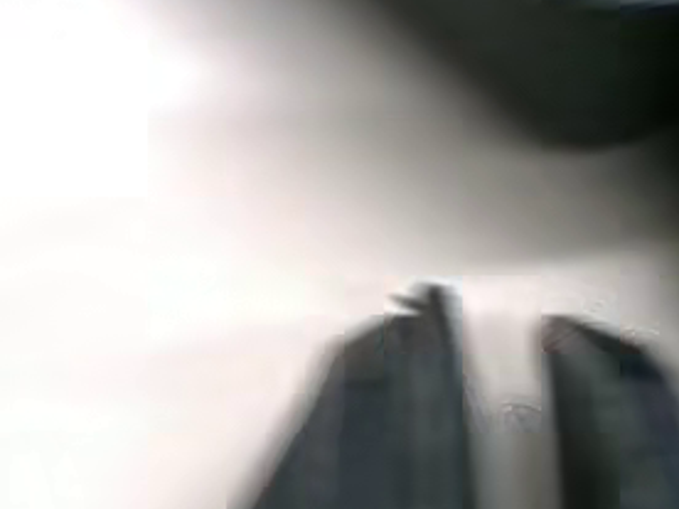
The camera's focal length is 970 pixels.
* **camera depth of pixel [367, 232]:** 0.116 meters
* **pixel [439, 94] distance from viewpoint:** 0.130 meters
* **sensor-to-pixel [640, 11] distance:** 0.102 meters
